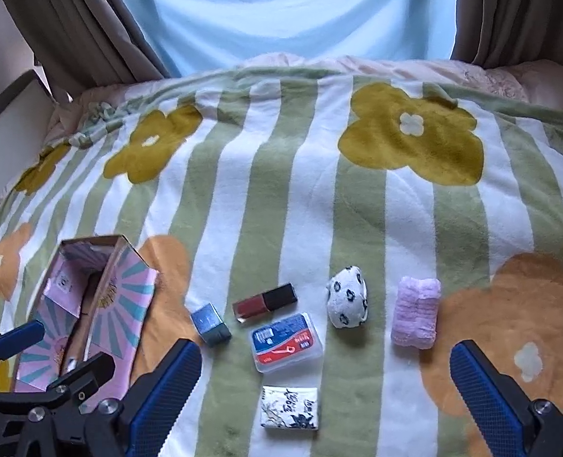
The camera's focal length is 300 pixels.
Along the camera's viewing axis, pixel (165, 146) is 590 mm out.
The camera is separated from pixel (505, 175) by 342 mm.
Comparing pixel (190, 410) with pixel (232, 133), the object at greater depth is pixel (232, 133).
